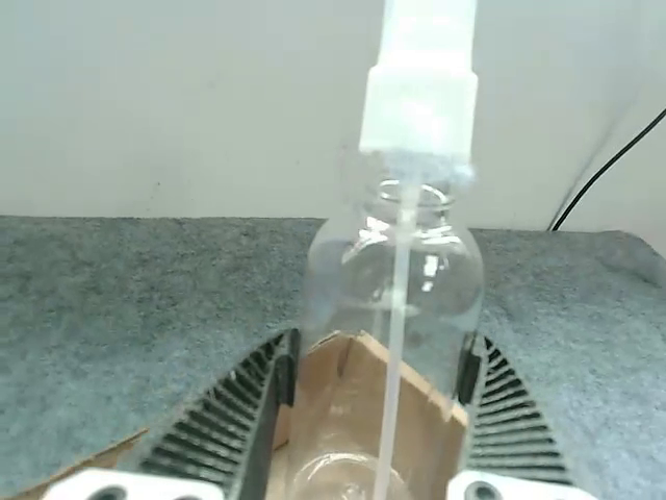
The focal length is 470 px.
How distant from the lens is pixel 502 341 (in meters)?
0.261

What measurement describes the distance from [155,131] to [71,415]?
0.163 meters

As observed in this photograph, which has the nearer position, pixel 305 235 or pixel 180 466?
pixel 180 466

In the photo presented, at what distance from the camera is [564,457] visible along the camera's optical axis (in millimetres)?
81

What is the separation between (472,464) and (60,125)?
270 mm

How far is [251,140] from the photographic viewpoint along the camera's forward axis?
11.49 inches

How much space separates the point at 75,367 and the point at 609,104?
0.372 metres

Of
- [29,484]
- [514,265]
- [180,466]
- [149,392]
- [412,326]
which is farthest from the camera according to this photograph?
[514,265]

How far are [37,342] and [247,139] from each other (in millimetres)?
158

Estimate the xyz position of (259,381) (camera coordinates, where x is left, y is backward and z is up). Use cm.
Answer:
(1.9, -10.3, -2.9)

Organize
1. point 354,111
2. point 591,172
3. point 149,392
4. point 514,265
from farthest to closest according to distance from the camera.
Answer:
point 591,172, point 514,265, point 354,111, point 149,392

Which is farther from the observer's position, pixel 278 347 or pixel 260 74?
pixel 260 74

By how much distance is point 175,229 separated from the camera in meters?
0.293

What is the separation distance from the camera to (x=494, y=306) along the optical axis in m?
0.290

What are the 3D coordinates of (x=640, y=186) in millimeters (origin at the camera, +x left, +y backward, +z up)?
(-250, -399, 54)

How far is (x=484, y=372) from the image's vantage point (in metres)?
0.106

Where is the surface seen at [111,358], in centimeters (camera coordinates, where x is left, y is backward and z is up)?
(9.9, -20.1, -4.6)

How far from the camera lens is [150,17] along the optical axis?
24.1 cm

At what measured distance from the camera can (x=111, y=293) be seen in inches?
9.21

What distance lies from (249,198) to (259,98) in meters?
0.067

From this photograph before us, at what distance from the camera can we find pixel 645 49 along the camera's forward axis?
32.1cm

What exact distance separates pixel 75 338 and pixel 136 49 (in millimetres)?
150
